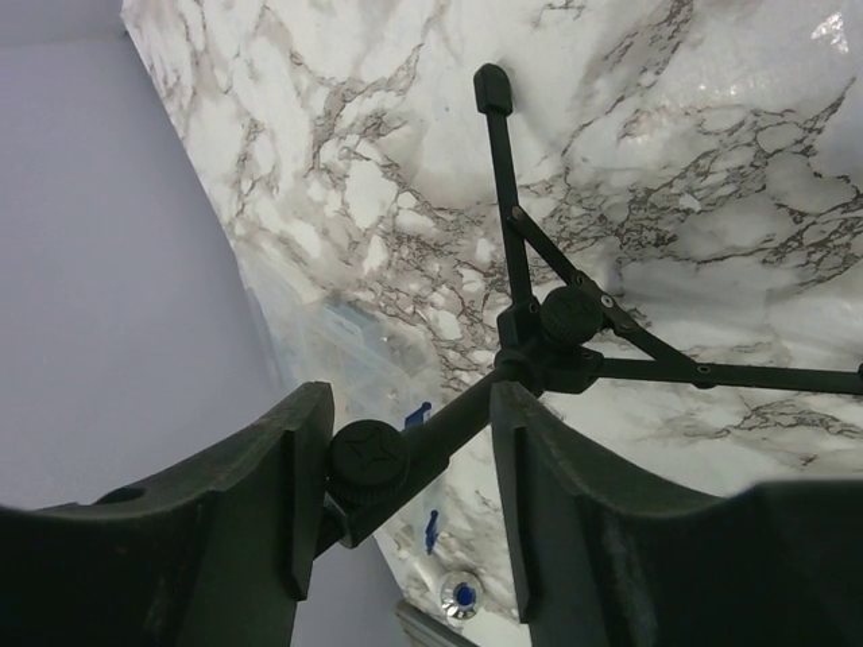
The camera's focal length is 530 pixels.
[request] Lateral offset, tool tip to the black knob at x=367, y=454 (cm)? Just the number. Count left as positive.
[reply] 1.1
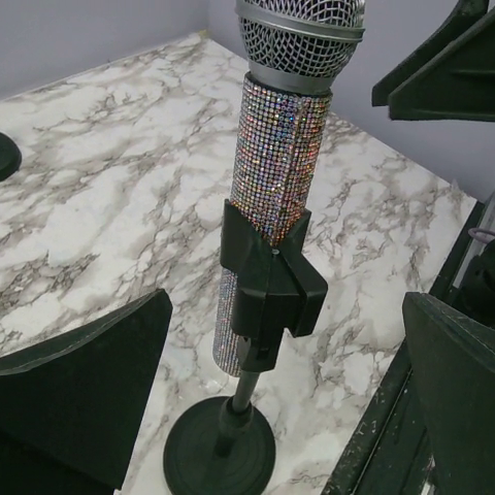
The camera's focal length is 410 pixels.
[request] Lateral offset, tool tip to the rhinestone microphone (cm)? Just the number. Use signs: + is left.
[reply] -0.4
